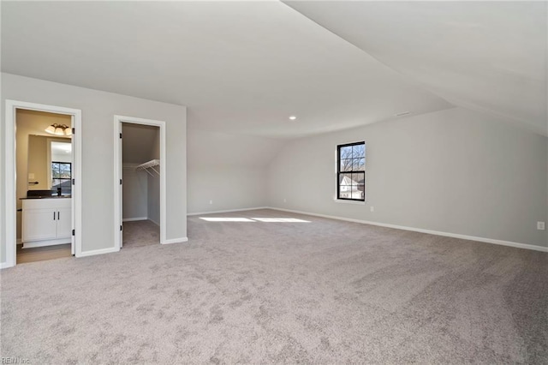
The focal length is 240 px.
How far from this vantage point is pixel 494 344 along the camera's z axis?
160 centimetres

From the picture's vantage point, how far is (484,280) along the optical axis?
259 centimetres

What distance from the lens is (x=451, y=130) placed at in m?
4.55

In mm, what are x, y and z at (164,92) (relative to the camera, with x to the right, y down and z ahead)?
(-1599, -1323, 3586)

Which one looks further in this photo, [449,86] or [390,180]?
[390,180]

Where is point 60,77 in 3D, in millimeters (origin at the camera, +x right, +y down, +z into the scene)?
(-2696, -1323, 3090)

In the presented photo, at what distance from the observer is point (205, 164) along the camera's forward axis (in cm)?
770

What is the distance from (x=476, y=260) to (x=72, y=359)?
4273mm

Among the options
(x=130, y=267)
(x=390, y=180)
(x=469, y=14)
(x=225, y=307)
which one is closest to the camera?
(x=469, y=14)

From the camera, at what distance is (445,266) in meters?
3.02

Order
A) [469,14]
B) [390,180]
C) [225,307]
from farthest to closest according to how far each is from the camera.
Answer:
[390,180] → [225,307] → [469,14]

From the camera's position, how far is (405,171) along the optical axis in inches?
205

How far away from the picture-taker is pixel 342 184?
6629 millimetres

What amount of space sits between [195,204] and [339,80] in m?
5.86

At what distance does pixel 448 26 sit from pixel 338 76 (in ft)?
6.36

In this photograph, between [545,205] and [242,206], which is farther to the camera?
[242,206]

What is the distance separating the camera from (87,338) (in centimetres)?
166

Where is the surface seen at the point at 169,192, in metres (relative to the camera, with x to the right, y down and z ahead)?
(-1.76, 0.17, 4.12)

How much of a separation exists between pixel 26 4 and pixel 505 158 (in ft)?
19.9

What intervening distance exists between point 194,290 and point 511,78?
297cm

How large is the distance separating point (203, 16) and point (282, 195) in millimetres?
6932

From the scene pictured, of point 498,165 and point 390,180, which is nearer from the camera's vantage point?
point 498,165

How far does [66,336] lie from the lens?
1.68 meters
